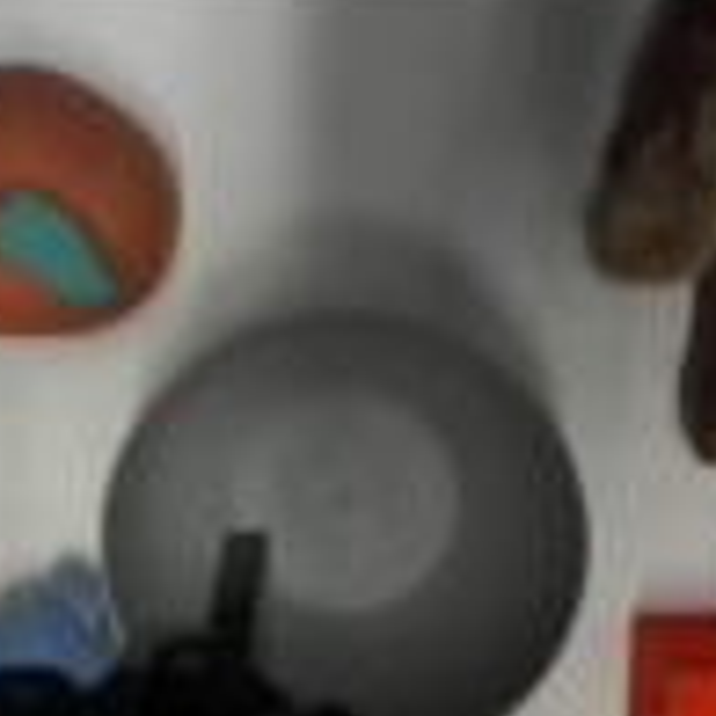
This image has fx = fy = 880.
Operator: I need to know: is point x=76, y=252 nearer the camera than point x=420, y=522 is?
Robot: Yes
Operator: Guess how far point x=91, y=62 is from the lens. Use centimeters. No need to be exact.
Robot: 35 centimetres
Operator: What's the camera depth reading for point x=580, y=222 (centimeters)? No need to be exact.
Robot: 35 centimetres
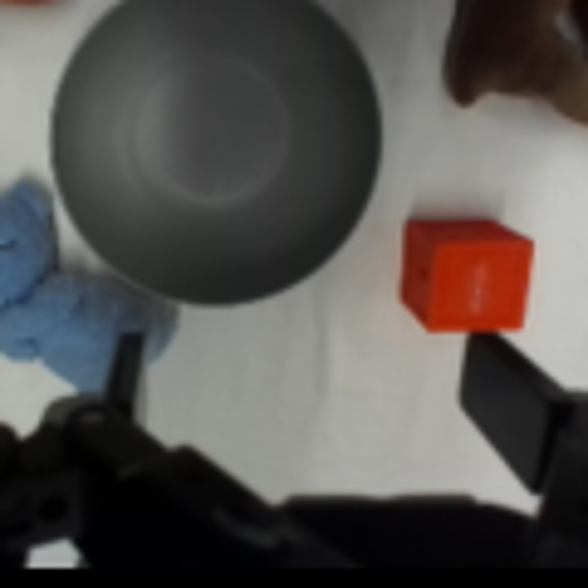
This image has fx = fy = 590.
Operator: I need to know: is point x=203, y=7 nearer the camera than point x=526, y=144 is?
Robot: Yes
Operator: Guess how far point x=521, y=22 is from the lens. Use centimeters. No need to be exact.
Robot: 32 centimetres
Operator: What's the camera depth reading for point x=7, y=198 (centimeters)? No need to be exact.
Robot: 33 centimetres
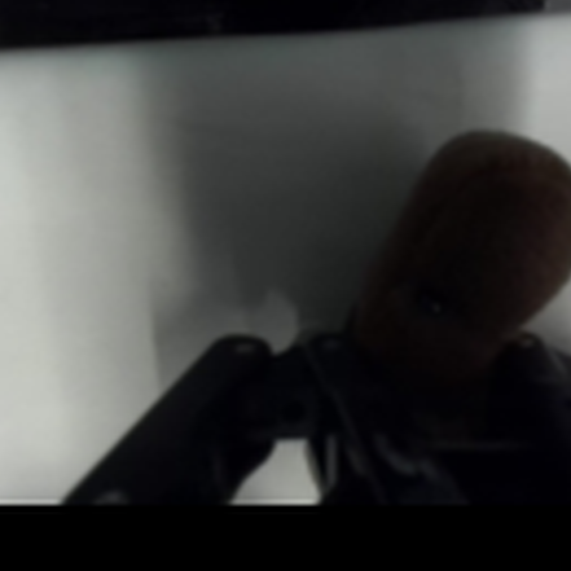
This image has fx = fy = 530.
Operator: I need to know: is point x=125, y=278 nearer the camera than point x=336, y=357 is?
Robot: No
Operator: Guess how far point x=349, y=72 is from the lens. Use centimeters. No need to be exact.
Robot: 13 centimetres
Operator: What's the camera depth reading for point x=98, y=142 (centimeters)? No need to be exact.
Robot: 14 centimetres
